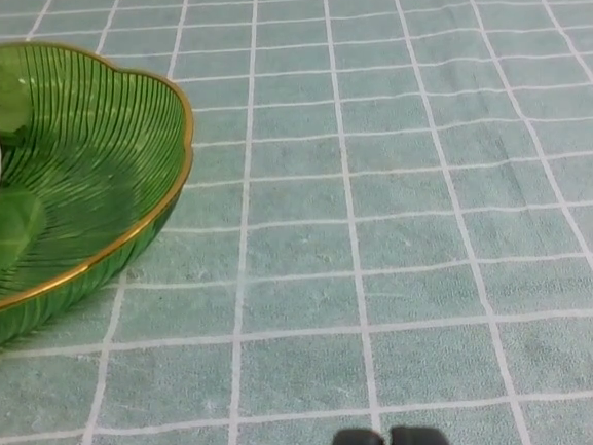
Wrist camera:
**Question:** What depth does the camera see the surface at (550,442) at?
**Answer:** 29.8 cm

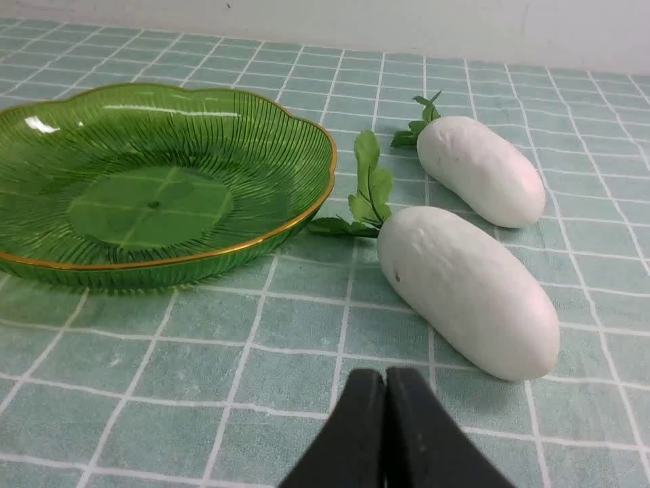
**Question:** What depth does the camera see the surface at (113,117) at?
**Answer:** 49.6 cm

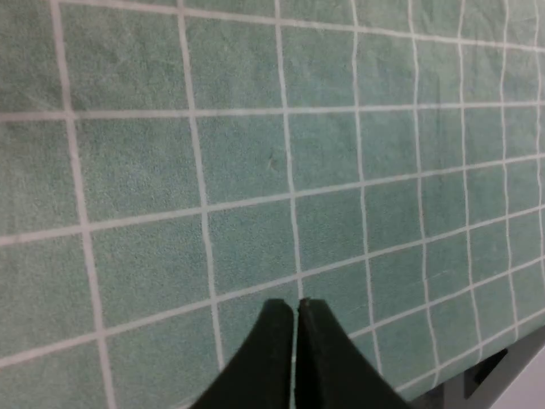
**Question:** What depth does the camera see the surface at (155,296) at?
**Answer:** 20.4 cm

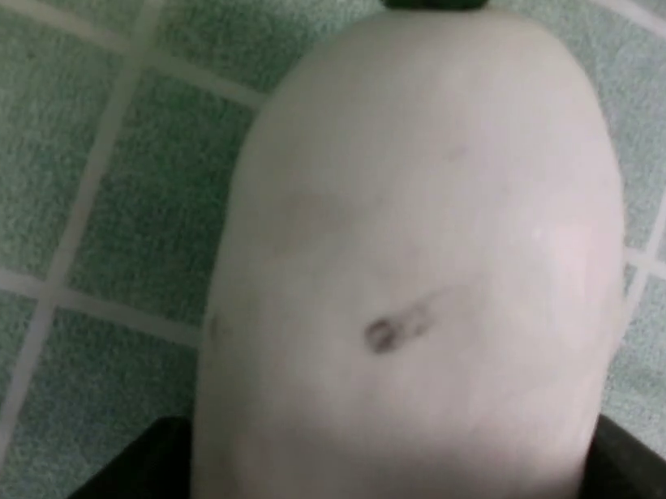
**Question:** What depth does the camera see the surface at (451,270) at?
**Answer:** 7.9 cm

